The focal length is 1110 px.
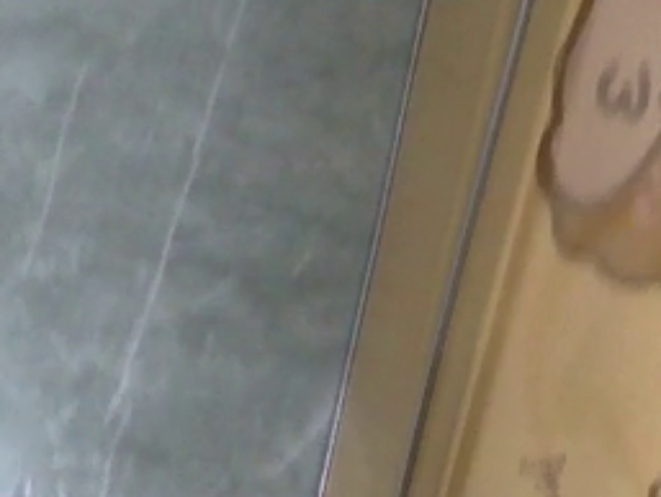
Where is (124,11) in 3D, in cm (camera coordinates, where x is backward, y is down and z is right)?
(-20.8, -4.1, -3.5)

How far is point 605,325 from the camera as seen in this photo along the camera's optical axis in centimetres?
16.4

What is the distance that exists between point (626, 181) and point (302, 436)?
0.315 feet

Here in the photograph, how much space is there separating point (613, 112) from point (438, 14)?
0.194ft

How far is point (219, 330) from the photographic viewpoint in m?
0.22

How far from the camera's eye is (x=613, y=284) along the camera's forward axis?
16.3cm

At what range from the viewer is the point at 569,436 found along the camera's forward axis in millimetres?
166

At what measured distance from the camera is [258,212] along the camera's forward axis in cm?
21.8

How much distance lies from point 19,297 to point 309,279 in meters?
0.05

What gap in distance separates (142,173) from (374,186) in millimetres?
44

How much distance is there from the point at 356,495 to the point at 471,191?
0.07 meters

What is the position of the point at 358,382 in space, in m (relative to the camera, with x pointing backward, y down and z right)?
(-0.215, 0.026, 0.006)

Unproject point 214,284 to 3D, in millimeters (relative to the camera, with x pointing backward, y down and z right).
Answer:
(-219, 7, -22)

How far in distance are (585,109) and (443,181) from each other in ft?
0.10

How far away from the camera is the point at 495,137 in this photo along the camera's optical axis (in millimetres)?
163

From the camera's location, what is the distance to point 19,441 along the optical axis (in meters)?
0.22

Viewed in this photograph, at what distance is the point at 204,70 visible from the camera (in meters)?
0.21

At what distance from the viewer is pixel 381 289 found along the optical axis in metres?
0.21
